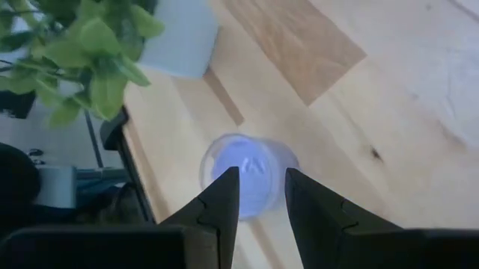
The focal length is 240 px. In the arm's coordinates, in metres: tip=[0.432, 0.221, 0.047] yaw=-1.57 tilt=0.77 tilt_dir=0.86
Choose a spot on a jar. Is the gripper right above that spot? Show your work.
Jar: at (247, 168)
Spot straight below the gripper: (311, 173)
Offset right in the picture ≈ -0.023 m
Offset up in the picture ≈ 0.004 m
Picture right, in the arm's axes = (cos(yaw), sin(yaw)) = (cos(-1.57), sin(-1.57)) = (0.001, -1.000)
Picture up, in the arm's axes = (-sin(yaw), cos(yaw)) = (1.000, 0.001)
Move = offset right * picture right + offset up * picture up = -0.023 * (0.001, -1.000) + 0.004 * (1.000, 0.001) = (0.004, 0.023) m
New position = tip + move = (0.432, 0.221) + (0.004, 0.023) = (0.436, 0.244) m
Distance to move = sqrt(0.004^2 + 0.023^2) = 0.023 m
Lined up (within 0.02 m)? 0.023 >= 0.02, so no
